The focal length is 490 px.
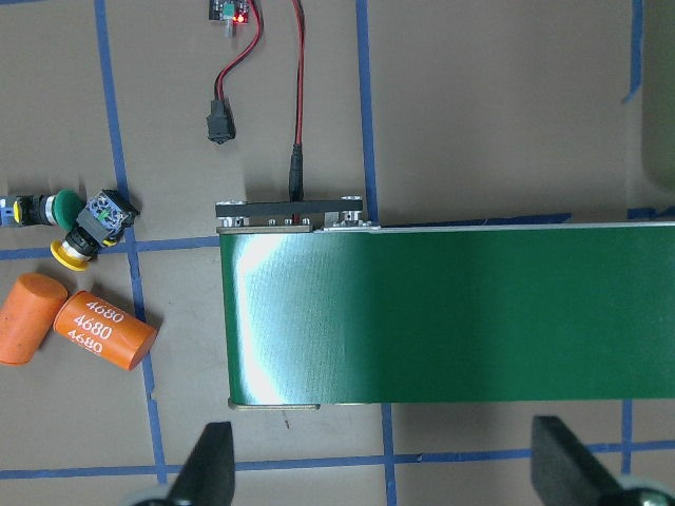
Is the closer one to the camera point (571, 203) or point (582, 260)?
point (582, 260)

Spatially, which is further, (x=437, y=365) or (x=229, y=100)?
(x=229, y=100)

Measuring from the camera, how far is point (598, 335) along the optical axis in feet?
1.318

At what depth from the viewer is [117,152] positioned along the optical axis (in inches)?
18.63

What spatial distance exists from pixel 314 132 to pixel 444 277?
18.3 centimetres

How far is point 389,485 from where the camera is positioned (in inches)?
19.92

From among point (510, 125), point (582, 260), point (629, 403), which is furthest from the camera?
point (629, 403)

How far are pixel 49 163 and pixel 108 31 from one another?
0.140 m

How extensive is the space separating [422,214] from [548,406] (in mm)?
231

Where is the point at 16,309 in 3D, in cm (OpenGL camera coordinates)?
(-30.5, -5.1, -45.8)

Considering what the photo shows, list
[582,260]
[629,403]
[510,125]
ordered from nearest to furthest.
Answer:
1. [582,260]
2. [510,125]
3. [629,403]

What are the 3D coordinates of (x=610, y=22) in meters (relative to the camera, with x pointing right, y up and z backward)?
(0.242, 0.208, -0.436)

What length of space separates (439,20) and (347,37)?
3.31 inches

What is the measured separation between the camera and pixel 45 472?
524mm

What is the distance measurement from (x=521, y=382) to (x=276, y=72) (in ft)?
1.149

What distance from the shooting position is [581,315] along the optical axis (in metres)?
0.400

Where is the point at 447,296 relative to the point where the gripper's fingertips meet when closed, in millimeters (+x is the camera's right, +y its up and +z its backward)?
(76, 23, -243)

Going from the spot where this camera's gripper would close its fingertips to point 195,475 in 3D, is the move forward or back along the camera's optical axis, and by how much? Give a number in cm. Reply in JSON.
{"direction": "back", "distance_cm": 4.5}

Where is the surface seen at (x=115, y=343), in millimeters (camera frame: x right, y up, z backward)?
(-210, -82, -456)

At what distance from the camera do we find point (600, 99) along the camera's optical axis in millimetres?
446

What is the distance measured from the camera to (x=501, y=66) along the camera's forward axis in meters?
0.445

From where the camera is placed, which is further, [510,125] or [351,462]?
[351,462]

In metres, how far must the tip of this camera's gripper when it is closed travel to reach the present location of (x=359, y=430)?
0.361

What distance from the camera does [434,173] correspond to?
46.1cm

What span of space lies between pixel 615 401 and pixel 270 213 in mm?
384

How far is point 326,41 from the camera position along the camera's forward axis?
17.65 inches

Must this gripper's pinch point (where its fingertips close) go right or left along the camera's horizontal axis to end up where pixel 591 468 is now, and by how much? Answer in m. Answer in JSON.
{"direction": "right", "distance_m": 0.046}
